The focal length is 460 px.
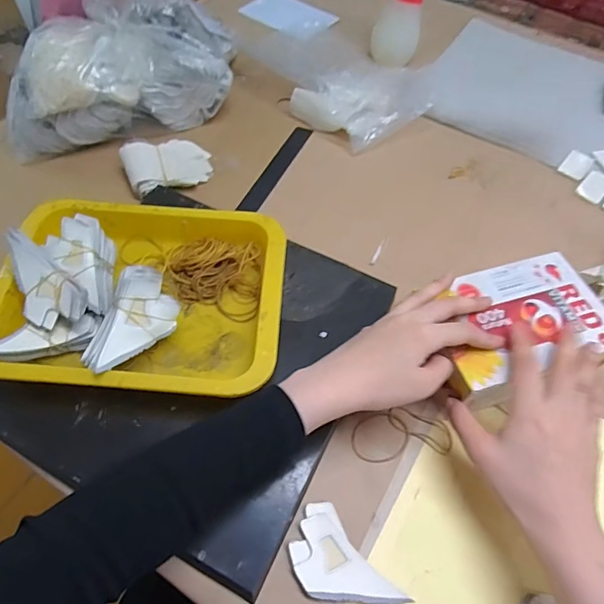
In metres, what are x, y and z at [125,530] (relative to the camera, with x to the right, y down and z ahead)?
(-0.112, 0.146, 0.282)

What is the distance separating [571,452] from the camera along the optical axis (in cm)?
33.3

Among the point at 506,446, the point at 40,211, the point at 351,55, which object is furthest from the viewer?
the point at 351,55

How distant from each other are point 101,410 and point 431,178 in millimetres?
463

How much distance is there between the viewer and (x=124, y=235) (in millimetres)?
472

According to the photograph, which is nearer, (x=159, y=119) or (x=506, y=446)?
(x=506, y=446)

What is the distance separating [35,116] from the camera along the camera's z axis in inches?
20.79

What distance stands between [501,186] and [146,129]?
461mm

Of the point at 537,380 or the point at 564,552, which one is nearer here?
the point at 564,552

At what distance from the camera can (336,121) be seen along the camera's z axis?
0.604 metres

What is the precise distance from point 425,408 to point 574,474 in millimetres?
130

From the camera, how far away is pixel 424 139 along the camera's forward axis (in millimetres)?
625

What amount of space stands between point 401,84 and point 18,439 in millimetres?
621

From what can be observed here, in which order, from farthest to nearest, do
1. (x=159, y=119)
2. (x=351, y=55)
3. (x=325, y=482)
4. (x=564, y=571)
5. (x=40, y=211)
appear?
(x=351, y=55), (x=159, y=119), (x=40, y=211), (x=325, y=482), (x=564, y=571)

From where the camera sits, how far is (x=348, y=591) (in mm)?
335

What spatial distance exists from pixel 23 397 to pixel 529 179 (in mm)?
619

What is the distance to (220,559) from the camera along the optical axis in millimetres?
325

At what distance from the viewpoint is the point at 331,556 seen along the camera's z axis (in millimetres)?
349

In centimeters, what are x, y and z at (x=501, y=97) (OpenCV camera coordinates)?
(28.2, -29.0, 68.0)

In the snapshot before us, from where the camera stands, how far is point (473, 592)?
13.60 inches

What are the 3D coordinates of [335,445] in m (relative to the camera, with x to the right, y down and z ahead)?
(0.029, 0.126, 0.400)

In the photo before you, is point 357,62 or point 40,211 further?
point 357,62

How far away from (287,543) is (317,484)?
52 millimetres
